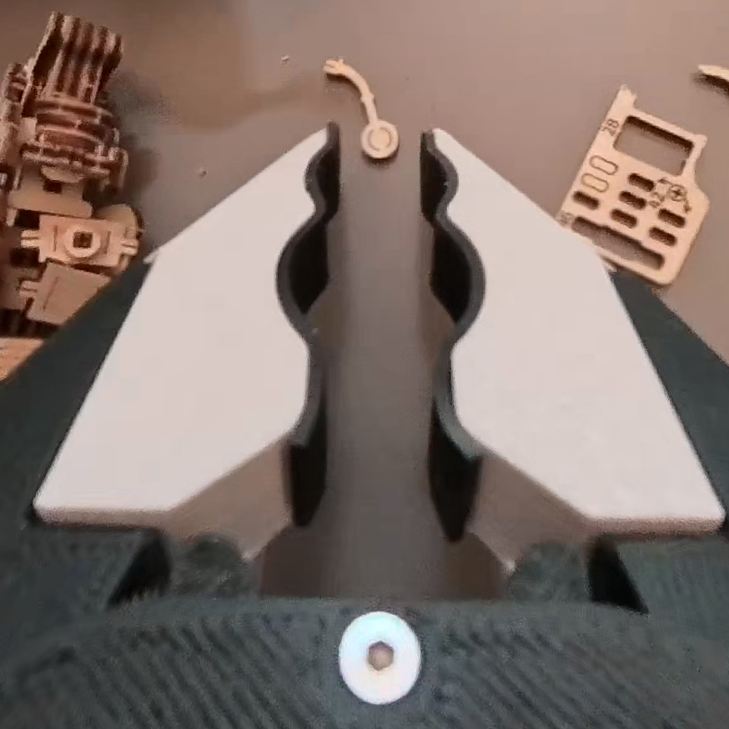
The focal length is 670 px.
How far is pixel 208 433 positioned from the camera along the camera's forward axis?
0.076 meters

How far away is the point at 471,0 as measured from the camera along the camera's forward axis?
147 millimetres

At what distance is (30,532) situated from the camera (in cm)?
6.9

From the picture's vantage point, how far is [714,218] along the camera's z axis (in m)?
0.144

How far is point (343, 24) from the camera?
0.154 metres

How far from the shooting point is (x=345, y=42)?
0.154 metres
